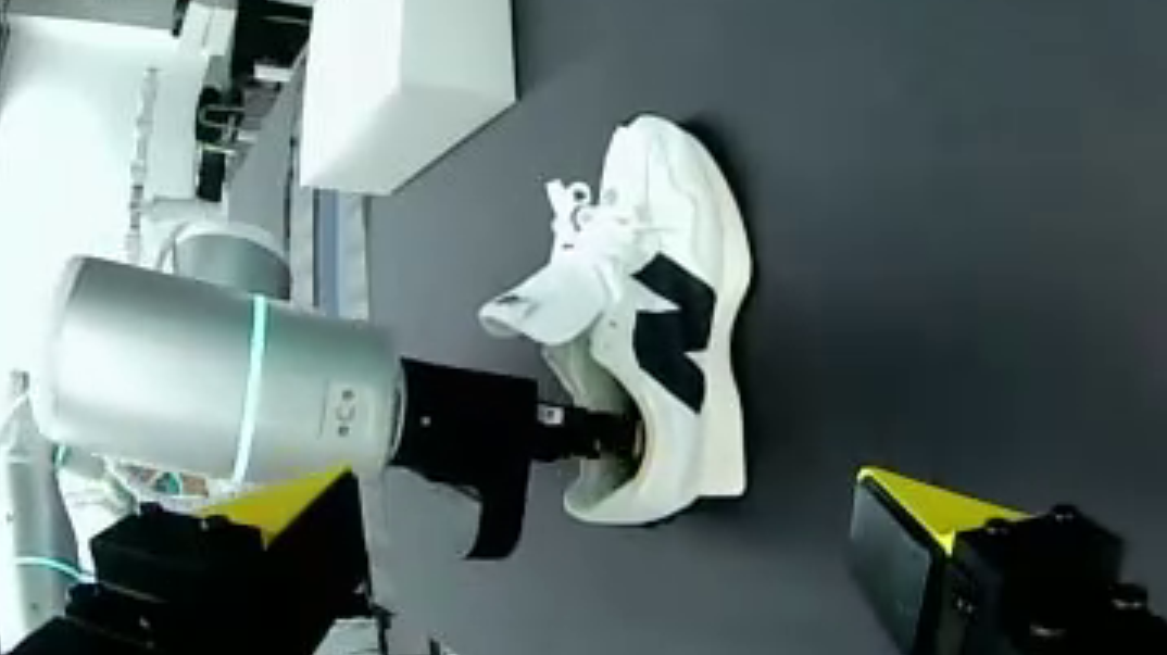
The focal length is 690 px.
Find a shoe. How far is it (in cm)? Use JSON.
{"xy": [637, 294], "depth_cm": 44.4}
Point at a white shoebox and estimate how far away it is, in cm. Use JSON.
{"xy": [412, 63], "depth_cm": 64.8}
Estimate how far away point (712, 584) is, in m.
0.473
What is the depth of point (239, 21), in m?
3.181
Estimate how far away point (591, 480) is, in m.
0.448
